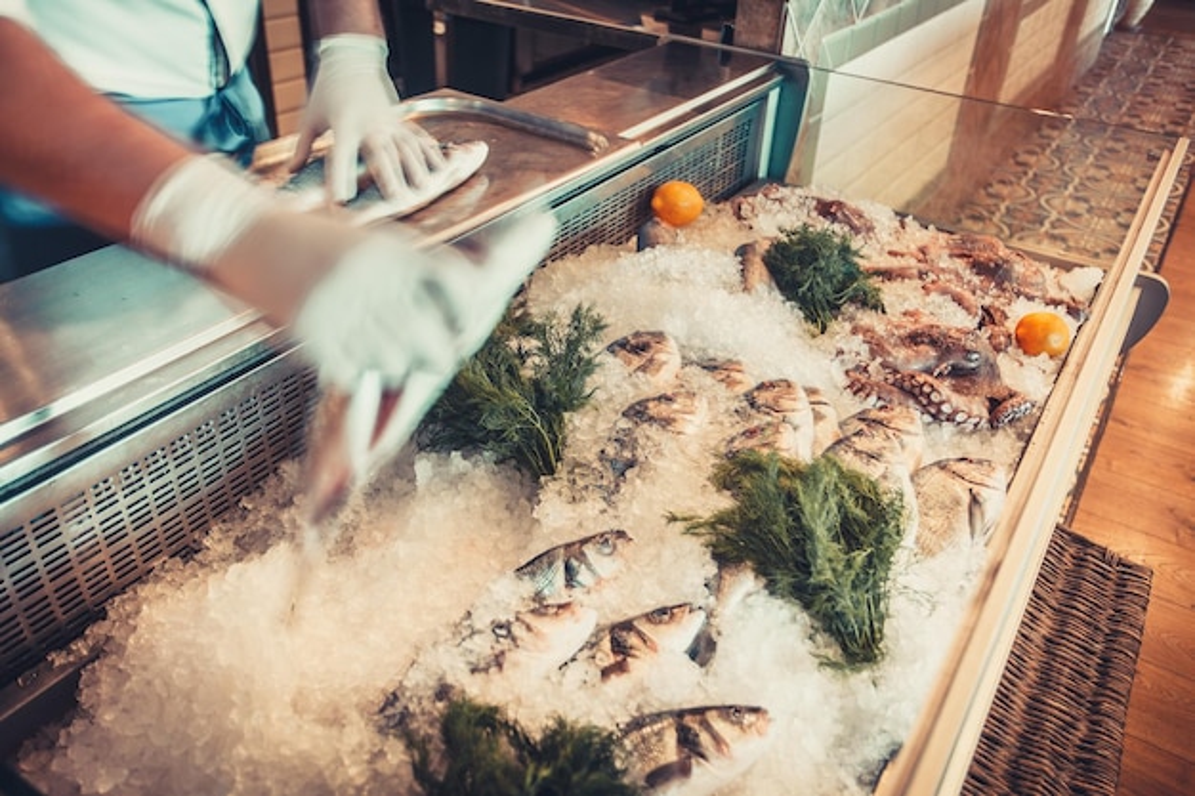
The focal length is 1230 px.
**Question:** which one is more distant the fresh fish at (x=373, y=195) or the surface at (x=1064, y=627)
**Answer:** The surface at (x=1064, y=627).

**Question:** From this vantage point, how far off is the glass panel at (x=978, y=165) (centimeters)?
**Answer:** Approx. 216 cm.

**Question:** I need to know: is the octopus at (x=978, y=279) over 500 cm from the camera?
**Answer:** No.

**Question:** Is the distance from the camera to the surface at (x=892, y=390) greater than the distance to the surface at (x=758, y=606)?
**Answer:** Yes.

